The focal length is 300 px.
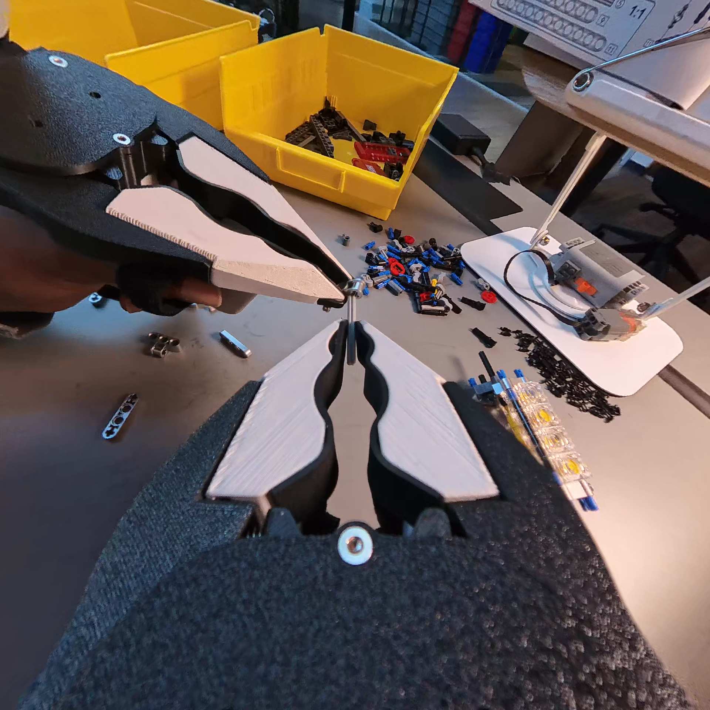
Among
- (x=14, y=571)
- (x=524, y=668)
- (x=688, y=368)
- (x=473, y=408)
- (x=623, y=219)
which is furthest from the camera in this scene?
(x=623, y=219)

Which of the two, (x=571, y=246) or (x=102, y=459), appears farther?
(x=571, y=246)

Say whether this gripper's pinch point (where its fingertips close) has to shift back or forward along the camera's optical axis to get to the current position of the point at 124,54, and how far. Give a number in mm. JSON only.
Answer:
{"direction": "forward", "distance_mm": 101}

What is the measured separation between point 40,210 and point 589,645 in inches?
6.94

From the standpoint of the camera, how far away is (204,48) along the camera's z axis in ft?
1.090

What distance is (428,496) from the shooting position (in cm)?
6.4

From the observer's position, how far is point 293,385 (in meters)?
0.094

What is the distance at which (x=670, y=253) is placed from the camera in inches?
58.24

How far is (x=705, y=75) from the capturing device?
18.2 centimetres

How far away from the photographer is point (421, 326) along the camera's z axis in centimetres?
27.8

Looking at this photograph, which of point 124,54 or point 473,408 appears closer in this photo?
point 473,408

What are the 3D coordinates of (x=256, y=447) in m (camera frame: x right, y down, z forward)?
(-0.024, 0.023, 0.074)

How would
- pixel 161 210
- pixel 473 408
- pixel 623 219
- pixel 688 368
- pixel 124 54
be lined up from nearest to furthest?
1. pixel 473 408
2. pixel 161 210
3. pixel 124 54
4. pixel 688 368
5. pixel 623 219

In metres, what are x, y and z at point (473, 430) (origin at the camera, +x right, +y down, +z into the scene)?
(0.031, 0.020, 0.079)

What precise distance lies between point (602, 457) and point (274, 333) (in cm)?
27.7

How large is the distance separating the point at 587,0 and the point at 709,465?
0.358m

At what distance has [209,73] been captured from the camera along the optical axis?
353mm

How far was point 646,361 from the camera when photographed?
0.976ft

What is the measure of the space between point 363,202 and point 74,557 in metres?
0.373

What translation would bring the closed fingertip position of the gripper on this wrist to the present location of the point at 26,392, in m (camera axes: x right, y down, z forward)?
(-0.206, 0.038, 0.035)

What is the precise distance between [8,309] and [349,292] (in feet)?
0.611

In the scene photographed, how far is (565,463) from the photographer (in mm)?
177

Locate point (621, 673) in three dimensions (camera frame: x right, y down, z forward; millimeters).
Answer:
(35, 42, 39)

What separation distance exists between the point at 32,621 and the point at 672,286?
2.496 meters

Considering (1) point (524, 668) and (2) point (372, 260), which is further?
(2) point (372, 260)

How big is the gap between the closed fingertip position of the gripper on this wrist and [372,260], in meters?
0.180

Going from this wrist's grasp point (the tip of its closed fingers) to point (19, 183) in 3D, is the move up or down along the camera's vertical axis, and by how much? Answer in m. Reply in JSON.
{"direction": "up", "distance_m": 0.044}
